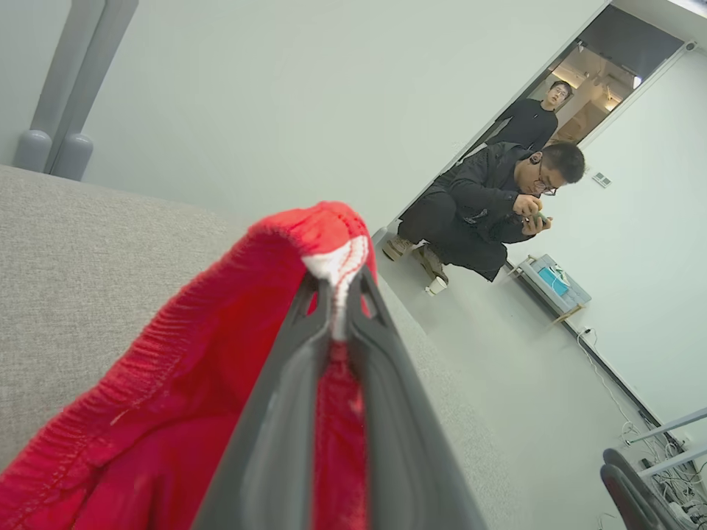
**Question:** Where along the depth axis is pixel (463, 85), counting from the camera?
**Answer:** 3.0 feet

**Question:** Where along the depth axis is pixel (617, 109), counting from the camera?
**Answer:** 10.7 feet

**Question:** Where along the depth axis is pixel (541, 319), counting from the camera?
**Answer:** 11.0 feet

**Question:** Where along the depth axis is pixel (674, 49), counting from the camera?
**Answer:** 10.1 feet

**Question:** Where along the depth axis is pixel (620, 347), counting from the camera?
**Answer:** 10.7 feet

